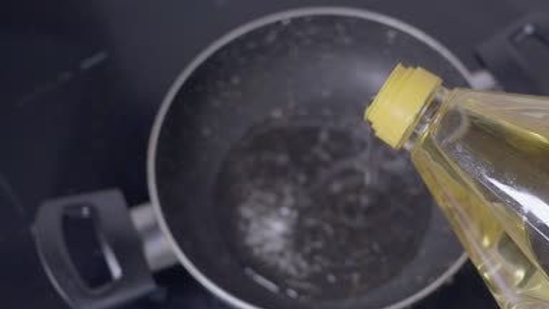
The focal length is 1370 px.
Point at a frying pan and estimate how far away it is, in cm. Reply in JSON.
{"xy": [288, 177], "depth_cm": 81.5}
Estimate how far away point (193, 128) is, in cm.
82.5
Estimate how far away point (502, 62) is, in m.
0.800
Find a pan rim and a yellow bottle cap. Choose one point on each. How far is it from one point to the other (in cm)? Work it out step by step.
Pan rim: pixel (184, 257), depth ≈ 74.9 cm
Yellow bottle cap: pixel (400, 104), depth ≈ 64.5 cm
Offset in the image plane ≈ 13.8 cm
Depth offset = 74.9 − 64.5 = 10.4 cm
Straight-line distance = √(offset in the image plane² + depth offset²) = √(13.8² + 10.4²) = 17.3 cm
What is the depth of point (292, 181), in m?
0.814
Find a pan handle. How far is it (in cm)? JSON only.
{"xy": [108, 245], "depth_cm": 75.6}
